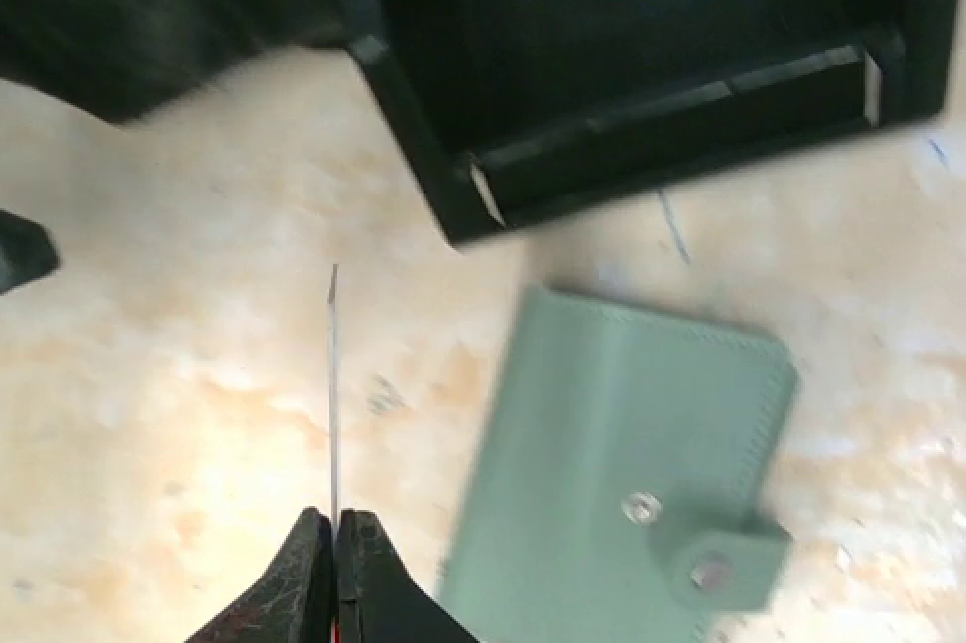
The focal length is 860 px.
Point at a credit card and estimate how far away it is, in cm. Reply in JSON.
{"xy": [334, 389], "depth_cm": 28.5}
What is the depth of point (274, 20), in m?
0.23
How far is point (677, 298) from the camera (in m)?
0.24
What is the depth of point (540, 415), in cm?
24.7
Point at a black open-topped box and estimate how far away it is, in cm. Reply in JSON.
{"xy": [657, 62], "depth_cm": 23.9}
